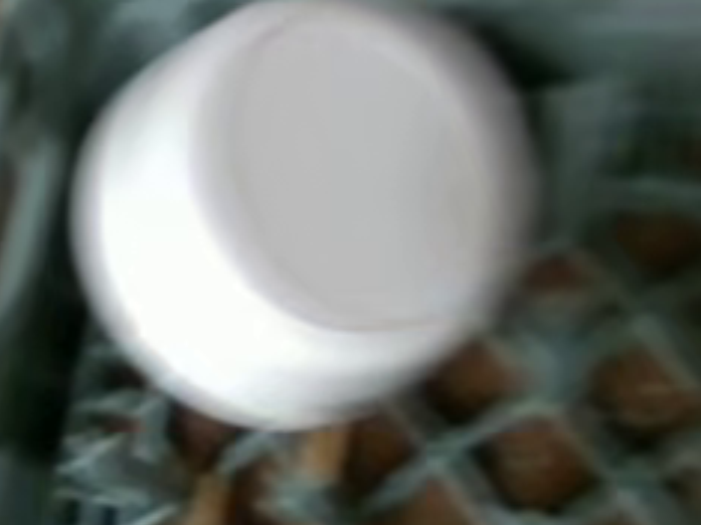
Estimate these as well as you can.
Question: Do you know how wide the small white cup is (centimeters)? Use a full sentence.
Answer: Width-wise, the small white cup comes in at 12.1 cm.

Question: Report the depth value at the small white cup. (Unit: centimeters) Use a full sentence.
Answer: The small white cup appears at a camera distance of 23.4 cm.

